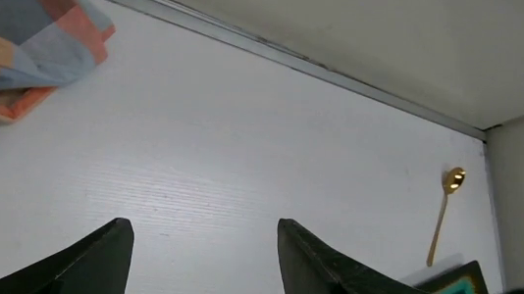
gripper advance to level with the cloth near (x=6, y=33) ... 26.8 cm
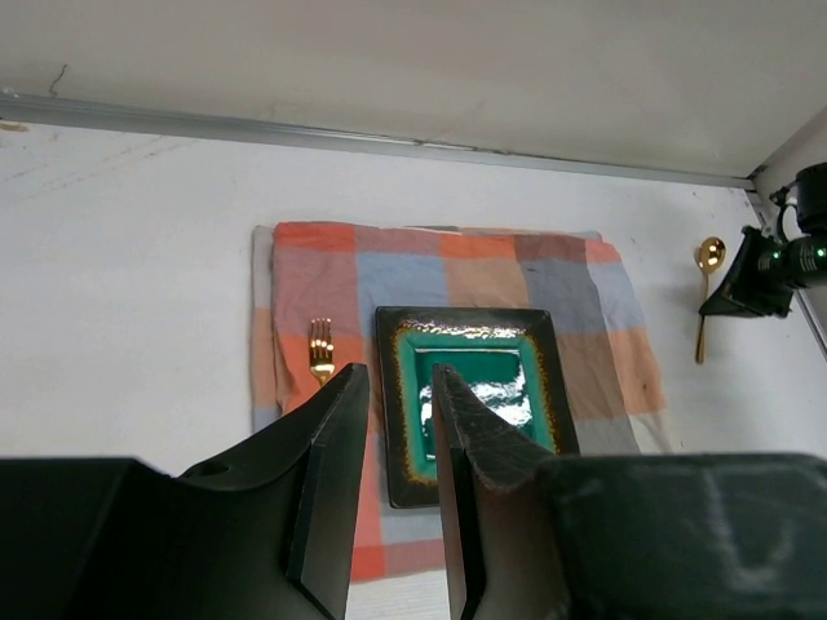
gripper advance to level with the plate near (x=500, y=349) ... 24.8 cm
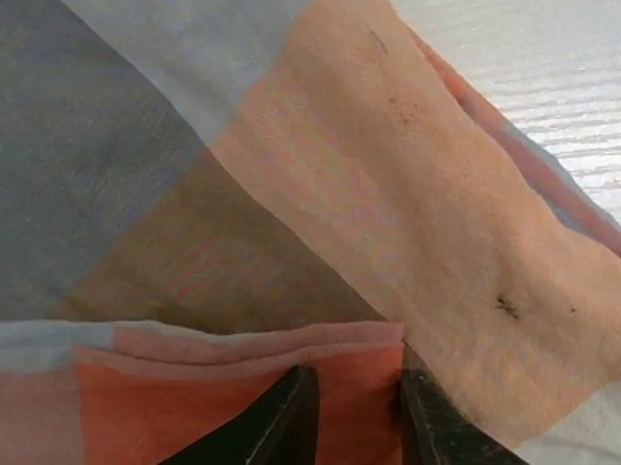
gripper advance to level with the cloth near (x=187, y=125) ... 4.7 cm
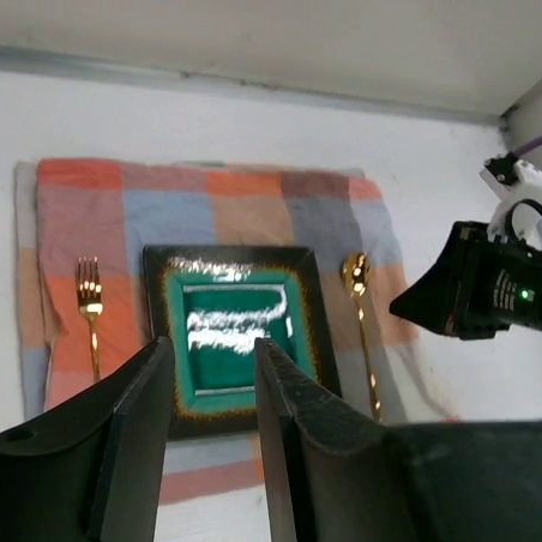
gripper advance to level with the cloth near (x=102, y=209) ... 31.3 cm
